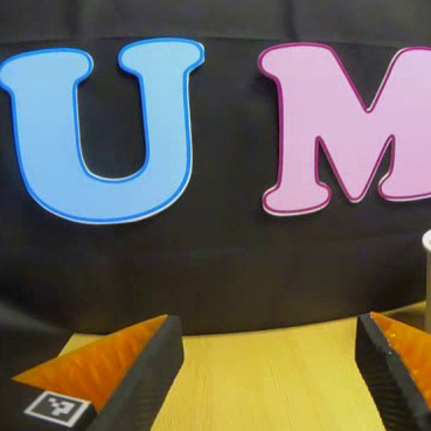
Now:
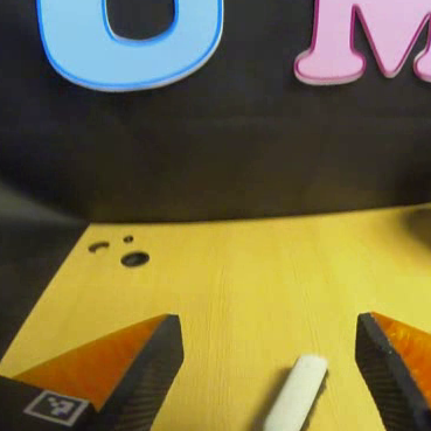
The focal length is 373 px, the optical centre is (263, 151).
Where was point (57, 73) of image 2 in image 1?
[37, 203]
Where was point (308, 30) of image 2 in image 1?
[275, 165]
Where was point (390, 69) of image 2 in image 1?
[355, 195]
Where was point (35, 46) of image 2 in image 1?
[14, 174]
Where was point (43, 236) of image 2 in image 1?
[29, 340]
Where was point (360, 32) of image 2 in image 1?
[324, 162]
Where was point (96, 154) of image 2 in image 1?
[77, 275]
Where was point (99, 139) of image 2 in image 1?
[79, 262]
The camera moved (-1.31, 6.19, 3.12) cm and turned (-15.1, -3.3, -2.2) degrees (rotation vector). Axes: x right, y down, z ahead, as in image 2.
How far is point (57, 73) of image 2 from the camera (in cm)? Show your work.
Match in image 1: (37, 203)
Lens distortion: too large to triangulate
Depth by eye ≈ 42.9 cm
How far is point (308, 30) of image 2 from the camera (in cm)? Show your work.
Match in image 1: (275, 165)
Lens distortion: too large to triangulate
Depth by eye ≈ 43.7 cm
